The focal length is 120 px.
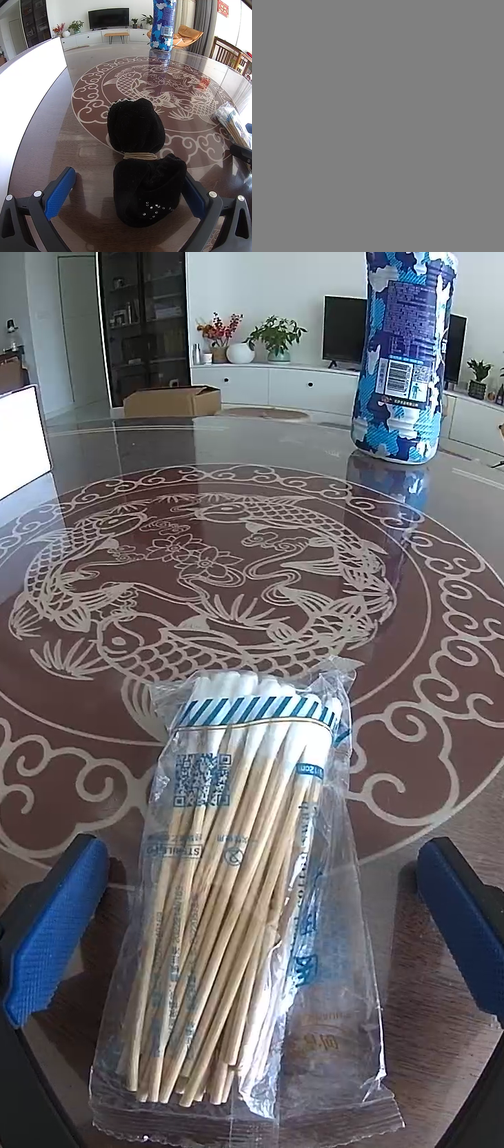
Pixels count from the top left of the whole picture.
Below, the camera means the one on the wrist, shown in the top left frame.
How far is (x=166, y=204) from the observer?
6.8cm

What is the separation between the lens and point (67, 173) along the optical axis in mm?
89

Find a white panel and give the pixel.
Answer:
(10, 96)

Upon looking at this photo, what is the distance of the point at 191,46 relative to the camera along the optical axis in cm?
190.4

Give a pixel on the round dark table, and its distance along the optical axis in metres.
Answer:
[88, 155], 0.123 metres

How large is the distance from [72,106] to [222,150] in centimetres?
23.4

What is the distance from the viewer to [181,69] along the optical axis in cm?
27.3

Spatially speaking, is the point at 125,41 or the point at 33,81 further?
the point at 125,41

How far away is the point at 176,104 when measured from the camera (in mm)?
176

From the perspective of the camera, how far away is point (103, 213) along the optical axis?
0.085 m

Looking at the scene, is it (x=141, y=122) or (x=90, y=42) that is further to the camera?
(x=90, y=42)

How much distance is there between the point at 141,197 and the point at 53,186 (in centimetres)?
6.5

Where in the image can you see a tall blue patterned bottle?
(161, 25)

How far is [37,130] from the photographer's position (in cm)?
14.5

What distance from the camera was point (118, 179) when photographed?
0.078 m

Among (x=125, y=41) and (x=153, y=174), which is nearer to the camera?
(x=153, y=174)

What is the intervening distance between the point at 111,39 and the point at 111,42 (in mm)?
78

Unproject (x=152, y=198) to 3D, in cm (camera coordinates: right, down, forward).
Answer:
(1.8, 4.9, 6.9)

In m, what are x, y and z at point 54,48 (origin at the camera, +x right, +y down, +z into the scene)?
(-0.170, -0.191, 0.203)

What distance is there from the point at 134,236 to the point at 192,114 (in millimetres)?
178
